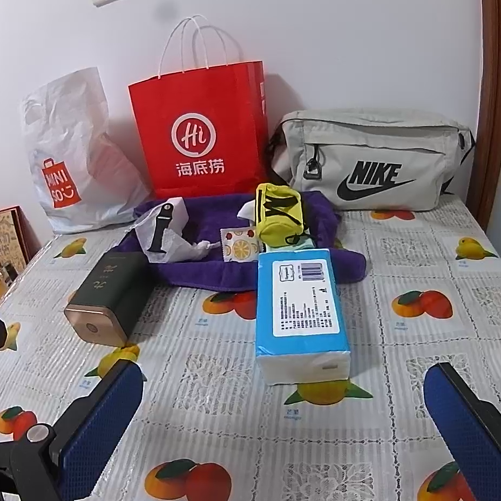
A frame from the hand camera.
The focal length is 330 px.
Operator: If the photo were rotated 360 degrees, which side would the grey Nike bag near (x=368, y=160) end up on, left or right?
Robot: Right.
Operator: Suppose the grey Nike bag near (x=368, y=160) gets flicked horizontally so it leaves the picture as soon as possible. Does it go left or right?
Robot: Right.
